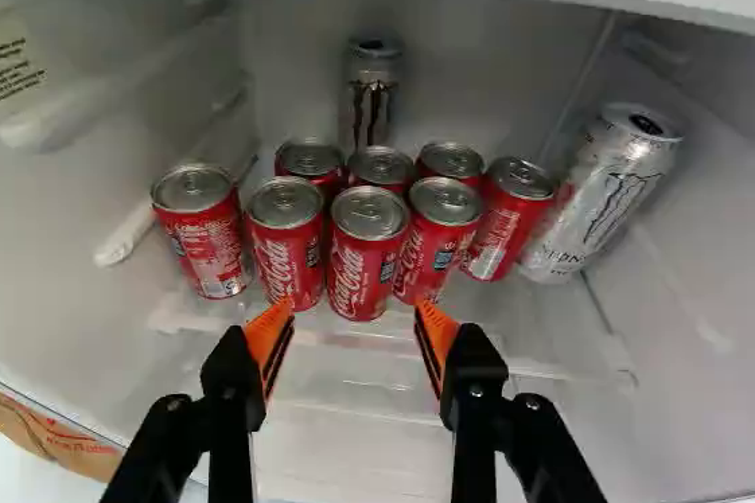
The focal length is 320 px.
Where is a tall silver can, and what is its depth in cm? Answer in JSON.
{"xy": [626, 156], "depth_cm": 21.6}
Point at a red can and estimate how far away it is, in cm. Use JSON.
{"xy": [369, 214], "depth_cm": 21.8}
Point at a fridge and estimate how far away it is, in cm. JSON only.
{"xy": [88, 55], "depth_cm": 17.2}
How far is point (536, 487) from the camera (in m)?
0.103
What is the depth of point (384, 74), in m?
0.301
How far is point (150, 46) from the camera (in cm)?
21.7
